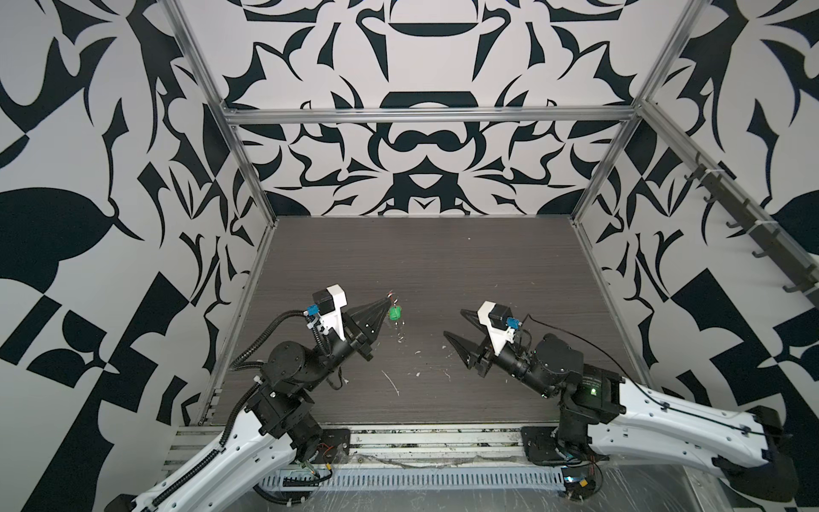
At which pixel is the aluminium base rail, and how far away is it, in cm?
(437, 447), 75.8 cm
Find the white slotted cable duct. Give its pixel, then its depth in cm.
(513, 478), 71.6 cm
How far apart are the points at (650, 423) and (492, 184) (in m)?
0.86
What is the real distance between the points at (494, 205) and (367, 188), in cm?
48.8
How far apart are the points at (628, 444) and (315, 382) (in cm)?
57.2
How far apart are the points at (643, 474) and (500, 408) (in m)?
0.32
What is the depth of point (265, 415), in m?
0.52
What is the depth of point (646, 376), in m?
0.90
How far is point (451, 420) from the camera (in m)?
0.79
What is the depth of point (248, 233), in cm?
112.2
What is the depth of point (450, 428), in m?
0.78
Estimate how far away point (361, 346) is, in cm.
54.3
